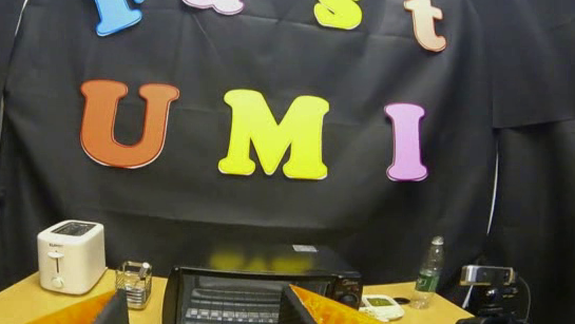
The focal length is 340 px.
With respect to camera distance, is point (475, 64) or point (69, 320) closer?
point (69, 320)

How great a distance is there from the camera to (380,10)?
1.10 m

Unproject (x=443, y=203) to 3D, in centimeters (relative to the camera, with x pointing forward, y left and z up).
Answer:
(105.2, -53.7, -15.8)

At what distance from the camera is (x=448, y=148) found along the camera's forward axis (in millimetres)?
1063

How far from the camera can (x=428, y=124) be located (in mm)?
1059

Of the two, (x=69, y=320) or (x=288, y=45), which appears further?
(x=288, y=45)

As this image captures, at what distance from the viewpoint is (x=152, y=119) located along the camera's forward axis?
2.898ft

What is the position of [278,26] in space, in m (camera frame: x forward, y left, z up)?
(1.011, 0.014, 0.492)

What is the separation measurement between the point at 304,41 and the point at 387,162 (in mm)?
507

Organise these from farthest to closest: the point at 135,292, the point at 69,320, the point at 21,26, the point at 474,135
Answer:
the point at 474,135 > the point at 21,26 > the point at 135,292 > the point at 69,320

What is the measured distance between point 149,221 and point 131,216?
53 millimetres

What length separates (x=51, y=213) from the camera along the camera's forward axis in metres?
0.79

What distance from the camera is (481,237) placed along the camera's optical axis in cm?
98.7

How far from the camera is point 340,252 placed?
3.196 ft

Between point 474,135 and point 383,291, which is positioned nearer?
point 383,291

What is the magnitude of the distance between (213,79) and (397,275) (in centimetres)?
92.0

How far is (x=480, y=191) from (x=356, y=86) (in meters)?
0.59

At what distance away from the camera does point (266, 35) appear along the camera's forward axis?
3.296 feet

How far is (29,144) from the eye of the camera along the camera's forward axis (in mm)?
746

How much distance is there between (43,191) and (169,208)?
0.38 m

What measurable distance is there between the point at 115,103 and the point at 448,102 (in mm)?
1080

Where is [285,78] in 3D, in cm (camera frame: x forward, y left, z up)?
(100.6, 0.0, 28.8)

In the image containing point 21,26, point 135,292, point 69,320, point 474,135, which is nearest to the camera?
point 69,320
